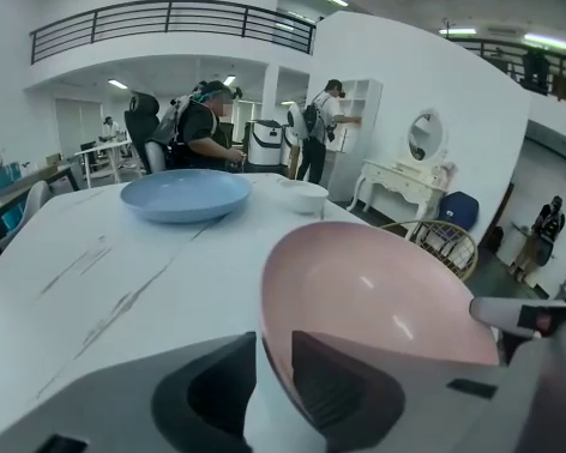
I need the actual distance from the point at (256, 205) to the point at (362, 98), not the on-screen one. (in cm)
285.4 cm
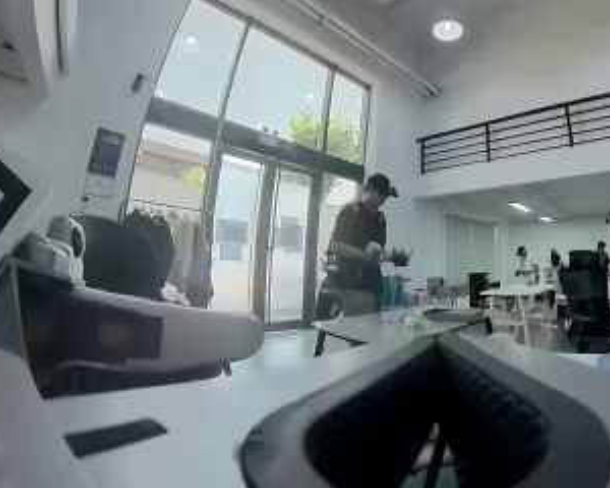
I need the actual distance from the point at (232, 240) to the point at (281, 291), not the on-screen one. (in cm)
99.0 cm
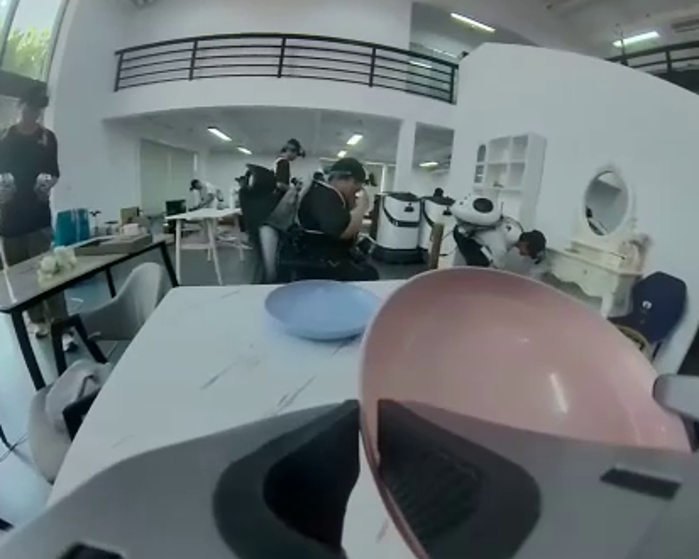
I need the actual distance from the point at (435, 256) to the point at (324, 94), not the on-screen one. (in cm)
309.8 cm
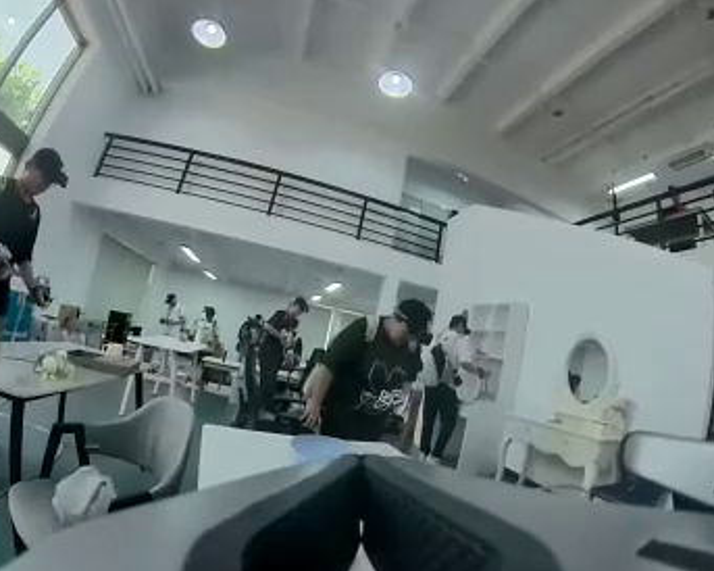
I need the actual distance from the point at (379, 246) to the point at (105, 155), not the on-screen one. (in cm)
492.1 cm
